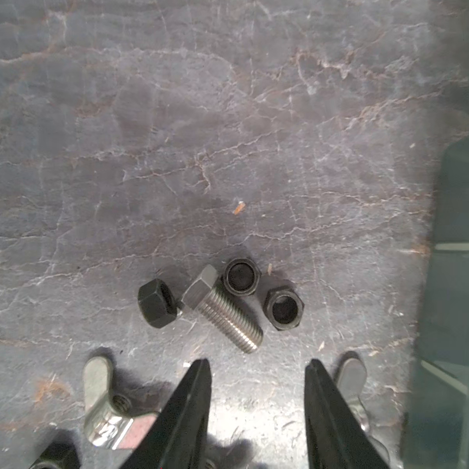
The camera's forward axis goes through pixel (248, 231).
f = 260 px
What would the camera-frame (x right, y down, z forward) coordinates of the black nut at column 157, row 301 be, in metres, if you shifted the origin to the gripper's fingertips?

(-0.048, -0.016, 0.038)

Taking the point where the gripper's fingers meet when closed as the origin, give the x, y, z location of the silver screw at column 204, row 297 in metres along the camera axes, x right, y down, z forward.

(-0.025, -0.018, 0.037)

